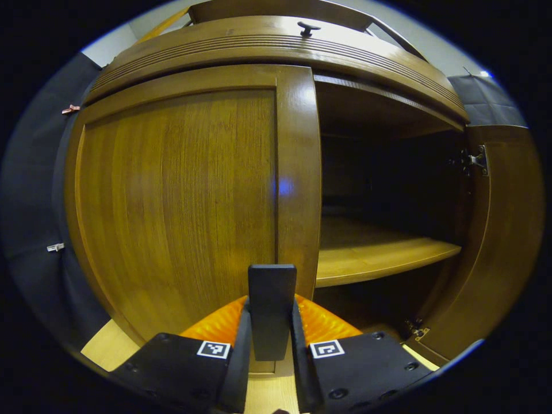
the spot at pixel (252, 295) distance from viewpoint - 0.10 m.
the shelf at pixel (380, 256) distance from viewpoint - 0.23 m.
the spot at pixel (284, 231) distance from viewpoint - 0.13 m.
